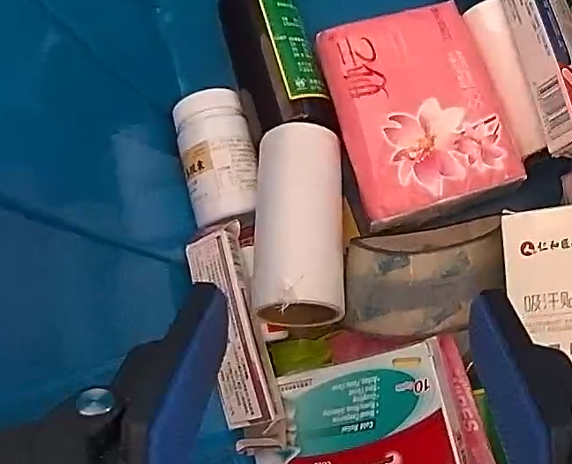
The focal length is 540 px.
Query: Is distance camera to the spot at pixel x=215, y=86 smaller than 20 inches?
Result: yes
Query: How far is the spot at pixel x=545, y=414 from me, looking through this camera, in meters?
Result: 0.076 meters
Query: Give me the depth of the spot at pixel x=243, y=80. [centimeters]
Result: 31.4 centimeters
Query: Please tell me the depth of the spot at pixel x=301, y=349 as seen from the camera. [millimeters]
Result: 284 millimeters
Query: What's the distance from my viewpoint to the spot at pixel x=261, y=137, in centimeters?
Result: 29.6 centimeters
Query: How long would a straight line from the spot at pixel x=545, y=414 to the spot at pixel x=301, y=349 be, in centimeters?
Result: 21.4 centimeters
